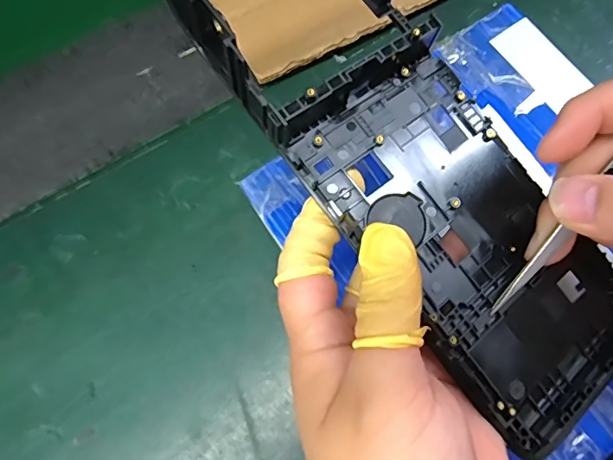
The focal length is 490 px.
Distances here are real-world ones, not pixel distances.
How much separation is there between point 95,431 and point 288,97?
178 mm

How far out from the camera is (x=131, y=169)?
277 millimetres

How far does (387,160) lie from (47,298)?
178 millimetres

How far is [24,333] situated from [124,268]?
0.049 m

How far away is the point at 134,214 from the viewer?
27.0cm

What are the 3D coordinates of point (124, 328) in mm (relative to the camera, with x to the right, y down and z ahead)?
(-78, 42, 255)

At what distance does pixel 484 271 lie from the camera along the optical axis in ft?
0.571

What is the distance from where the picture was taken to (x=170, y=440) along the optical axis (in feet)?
0.795

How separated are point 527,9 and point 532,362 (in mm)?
212

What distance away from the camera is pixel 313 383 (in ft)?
0.500

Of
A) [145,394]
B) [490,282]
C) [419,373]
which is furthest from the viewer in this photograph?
[145,394]

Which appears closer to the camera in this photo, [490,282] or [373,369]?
[373,369]

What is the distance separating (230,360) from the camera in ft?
0.801

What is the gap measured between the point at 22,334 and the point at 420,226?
0.193 meters

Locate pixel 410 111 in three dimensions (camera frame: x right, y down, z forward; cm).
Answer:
(4.1, -4.7, 18.5)

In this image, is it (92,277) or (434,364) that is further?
(92,277)

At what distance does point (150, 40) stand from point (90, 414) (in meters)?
0.193

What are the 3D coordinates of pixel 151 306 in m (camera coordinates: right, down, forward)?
(-0.067, 0.033, 0.255)

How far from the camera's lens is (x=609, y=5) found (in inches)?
10.43

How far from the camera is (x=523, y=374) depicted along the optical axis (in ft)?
0.557

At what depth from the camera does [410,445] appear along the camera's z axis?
5.04 inches

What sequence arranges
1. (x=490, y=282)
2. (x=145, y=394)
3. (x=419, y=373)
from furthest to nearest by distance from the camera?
(x=145, y=394), (x=490, y=282), (x=419, y=373)

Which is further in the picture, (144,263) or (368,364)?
(144,263)
